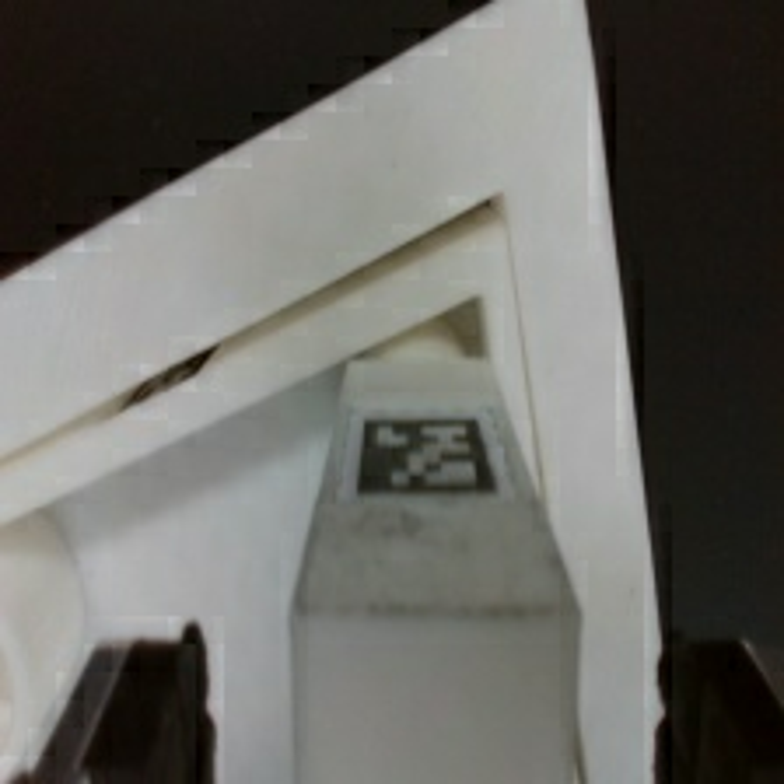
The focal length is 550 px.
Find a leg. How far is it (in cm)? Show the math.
Position in the image: (432, 561)
Opposite edges: (306, 563), (558, 563)
Apparent span = 558 - 306 = 252 px
Actual span ≈ 3.0 cm
Distance = focal length * actual span / apparent span = 550 * 3.0 / 252 = 6.5 cm
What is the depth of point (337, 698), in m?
0.060
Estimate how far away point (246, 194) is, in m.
0.113
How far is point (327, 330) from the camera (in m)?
0.117
